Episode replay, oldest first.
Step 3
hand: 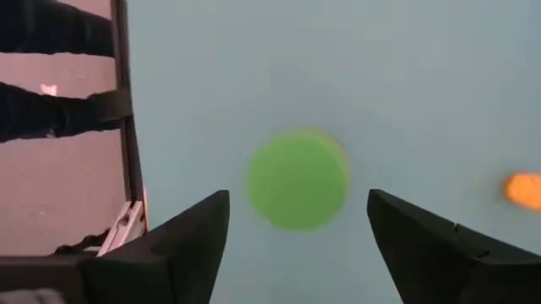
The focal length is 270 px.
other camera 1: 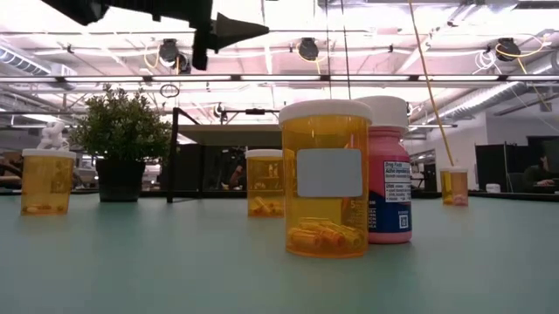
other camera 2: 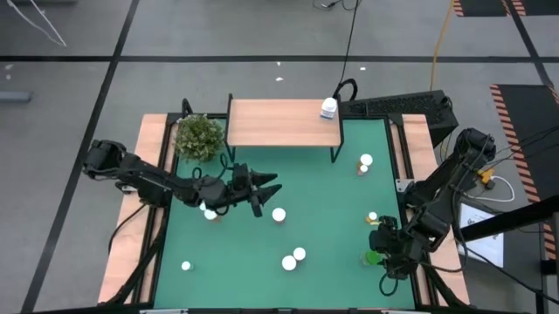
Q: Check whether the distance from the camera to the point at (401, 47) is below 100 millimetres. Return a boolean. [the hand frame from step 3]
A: False
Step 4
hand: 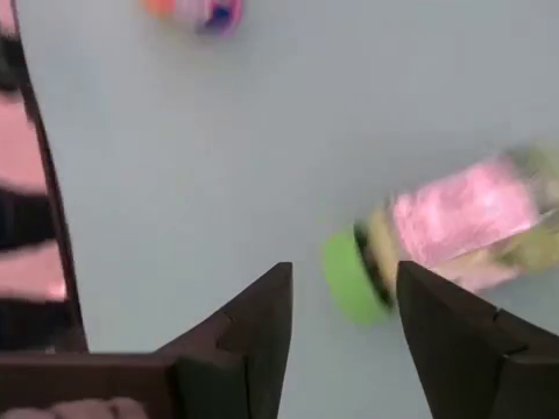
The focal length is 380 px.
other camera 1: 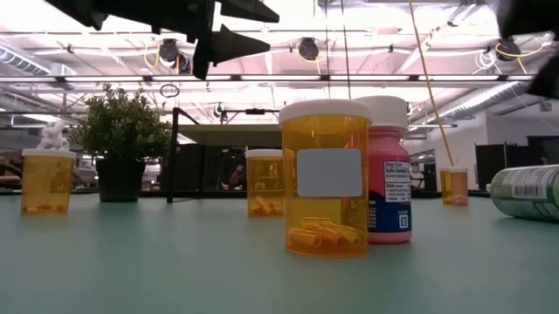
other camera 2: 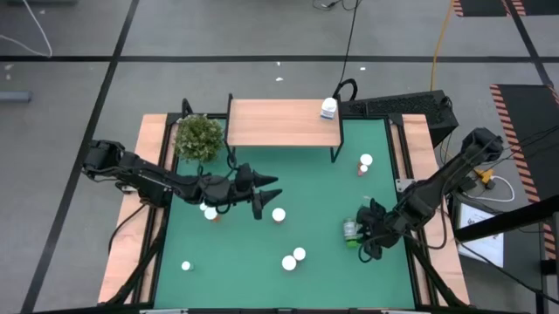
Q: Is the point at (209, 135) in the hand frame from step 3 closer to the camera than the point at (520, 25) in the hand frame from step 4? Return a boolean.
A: False
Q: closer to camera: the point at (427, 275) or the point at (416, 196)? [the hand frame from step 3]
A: point at (427, 275)
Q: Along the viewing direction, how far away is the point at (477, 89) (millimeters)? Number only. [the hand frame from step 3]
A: 181
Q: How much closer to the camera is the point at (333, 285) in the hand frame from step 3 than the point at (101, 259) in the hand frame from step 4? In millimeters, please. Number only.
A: 66
